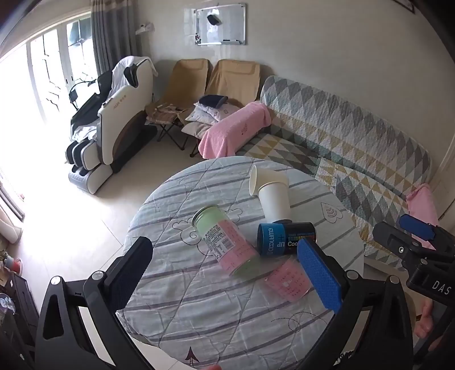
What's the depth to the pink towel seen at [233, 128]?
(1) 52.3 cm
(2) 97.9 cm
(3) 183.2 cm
2

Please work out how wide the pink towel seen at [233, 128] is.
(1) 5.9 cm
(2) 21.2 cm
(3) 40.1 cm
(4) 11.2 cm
2

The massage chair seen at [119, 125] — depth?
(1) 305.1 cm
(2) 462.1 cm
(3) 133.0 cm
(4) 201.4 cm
3

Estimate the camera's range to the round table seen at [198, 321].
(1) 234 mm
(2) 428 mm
1

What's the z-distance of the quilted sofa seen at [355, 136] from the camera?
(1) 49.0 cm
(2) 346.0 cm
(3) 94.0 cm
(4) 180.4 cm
3

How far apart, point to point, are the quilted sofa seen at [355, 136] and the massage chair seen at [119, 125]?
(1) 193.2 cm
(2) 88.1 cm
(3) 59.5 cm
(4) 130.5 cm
1

